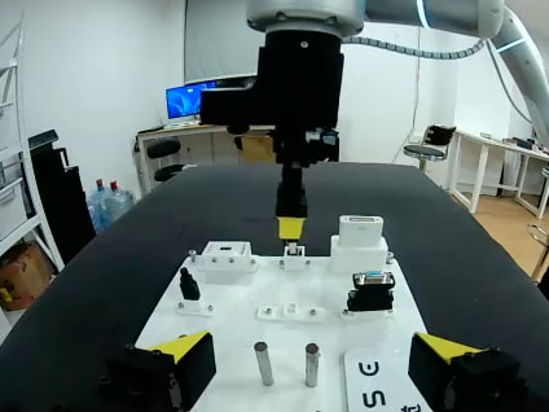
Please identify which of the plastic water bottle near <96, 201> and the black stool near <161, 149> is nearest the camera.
The plastic water bottle.
